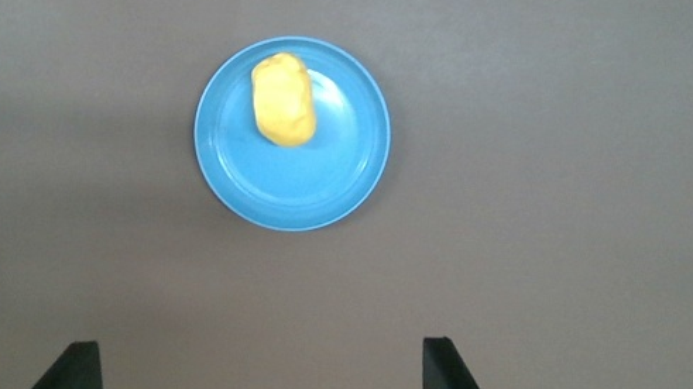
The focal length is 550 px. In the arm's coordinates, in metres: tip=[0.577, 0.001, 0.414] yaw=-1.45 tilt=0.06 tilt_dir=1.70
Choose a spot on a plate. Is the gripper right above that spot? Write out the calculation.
Plate: at (305, 186)
Going straight down, the gripper lands at: (309, 162)
Offset right in the image: about -0.004 m
Offset up in the image: about -0.026 m
Image right, in the arm's axes = (cos(yaw), sin(yaw)) = (cos(-1.45), sin(-1.45)) = (0.121, -0.993)
Image up, in the arm's axes = (-sin(yaw), cos(yaw)) = (0.993, 0.121)
Move = offset right * image right + offset up * image up = -0.004 * (0.121, -0.993) + (-0.026) * (0.993, 0.121) = (-0.026, 0.001) m
Target = tip + move = (0.577, 0.001) + (-0.026, 0.001) = (0.551, 0.002) m
Distance to move = sqrt((-0.026)^2 + 0.001^2) = 0.026 m
Lined up (within 0.02 m)? 0.026 >= 0.02, so no
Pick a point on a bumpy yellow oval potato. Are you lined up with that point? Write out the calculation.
Bumpy yellow oval potato: at (284, 99)
Going straight down, the gripper lands at: (309, 162)
Offset right in the image: about -0.021 m
Offset up in the image: about 0.066 m
Image right, in the arm's axes = (cos(yaw), sin(yaw)) = (cos(-1.45), sin(-1.45)) = (0.121, -0.993)
Image up, in the arm's axes = (-sin(yaw), cos(yaw)) = (0.993, 0.121)
Move = offset right * image right + offset up * image up = -0.021 * (0.121, -0.993) + 0.066 * (0.993, 0.121) = (0.063, 0.029) m
Target = tip + move = (0.577, 0.001) + (0.063, 0.029) = (0.640, 0.030) m
Distance to move = sqrt(0.063^2 + 0.029^2) = 0.069 m
Lined up (within 0.02 m)? 0.069 >= 0.02, so no
